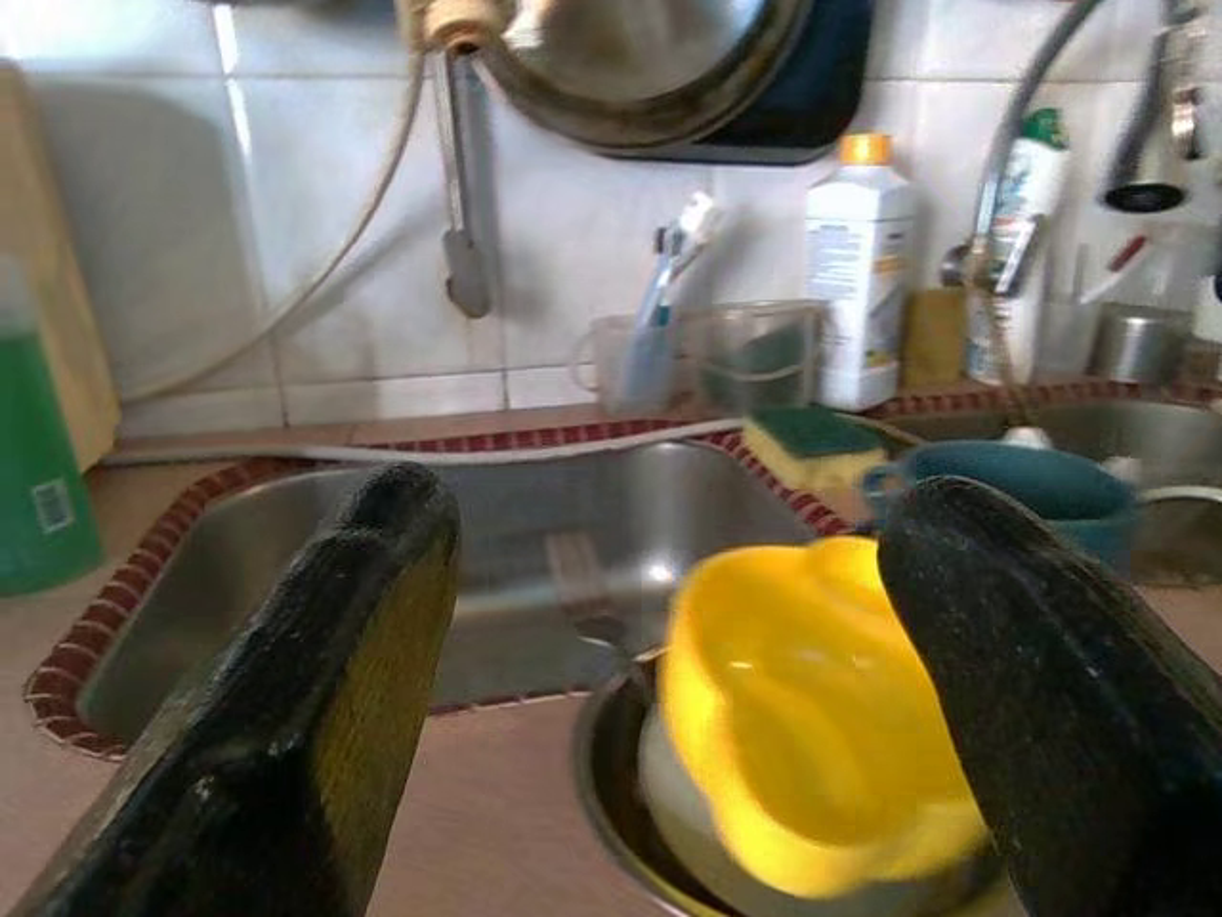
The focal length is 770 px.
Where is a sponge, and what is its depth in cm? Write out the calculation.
Location: (812, 449)
Endpoints: (749, 448), (883, 448)
Size in the image = 883 - 749 = 134 px
Real size: about 9.4 cm
Depth = focal length * real size / size in the image = 770 * 9.4 / 134 = 54.0 cm
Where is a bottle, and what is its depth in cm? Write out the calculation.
Location: (860, 211)
Endpoints: (861, 134), (861, 409)
Size in the image = 409 - 134 = 275 px
Real size: about 22.7 cm
Depth = focal length * real size / size in the image = 770 * 22.7 / 275 = 63.6 cm
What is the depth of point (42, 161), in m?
0.523
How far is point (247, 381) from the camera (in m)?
0.646
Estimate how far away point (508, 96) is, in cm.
60.2
